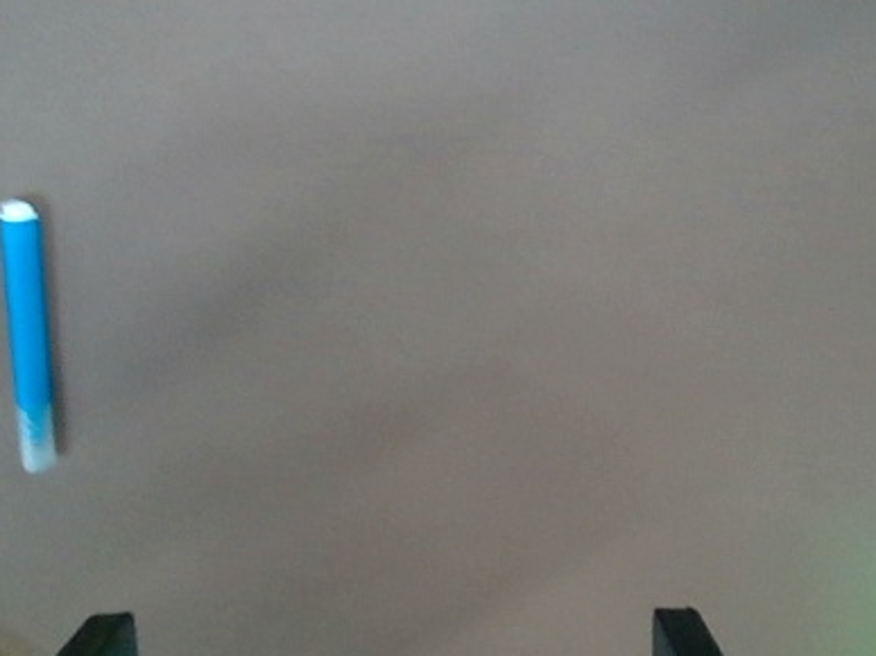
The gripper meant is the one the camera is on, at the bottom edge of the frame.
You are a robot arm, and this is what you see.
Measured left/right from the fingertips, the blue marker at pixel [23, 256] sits 17.2 cm to the left.
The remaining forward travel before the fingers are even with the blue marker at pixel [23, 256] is 22.1 cm.
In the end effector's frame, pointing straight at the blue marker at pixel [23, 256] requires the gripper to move up.
